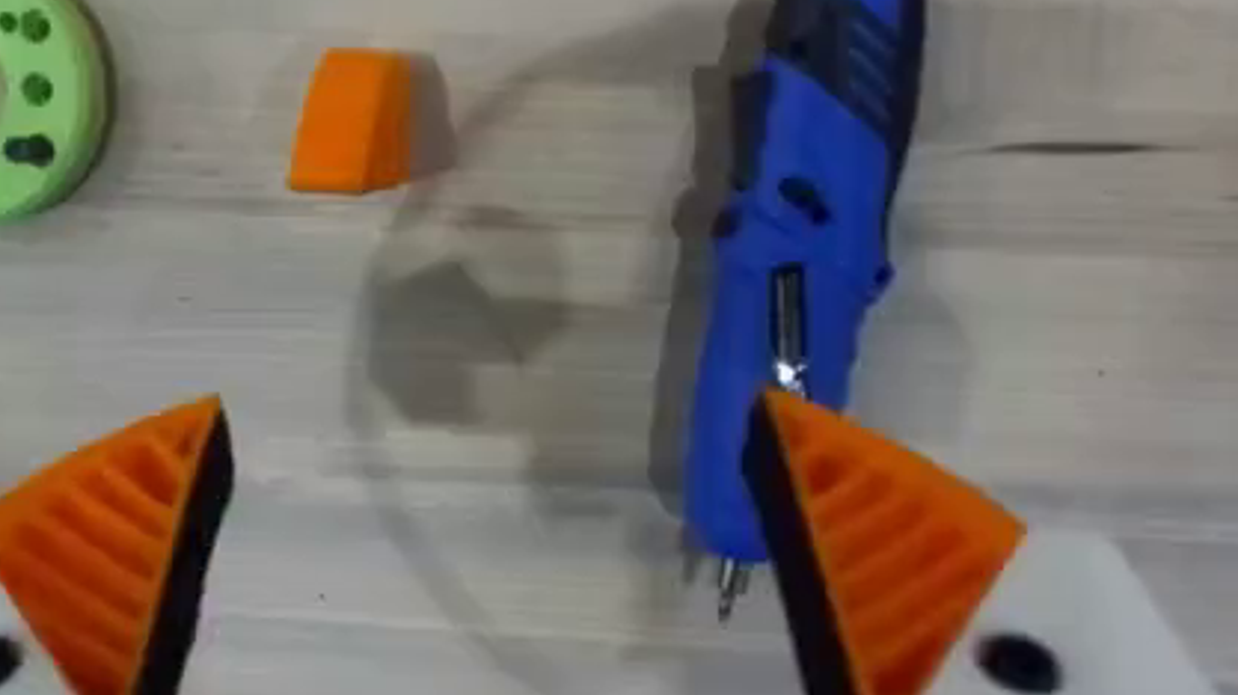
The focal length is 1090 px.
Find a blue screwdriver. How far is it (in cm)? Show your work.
Location: (829, 93)
Edge pixels: (716, 240), (889, 268)
Size in the image = sqrt((889 - 716)^2 + (268 - 240)^2) = 175 px
Actual size ≈ 5.2 cm
Depth = focal length * actual size / size in the image = 1090 * 5.2 / 175 = 32.4 cm
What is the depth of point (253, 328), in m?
0.375
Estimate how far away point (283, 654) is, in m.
0.400
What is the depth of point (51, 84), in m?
0.345
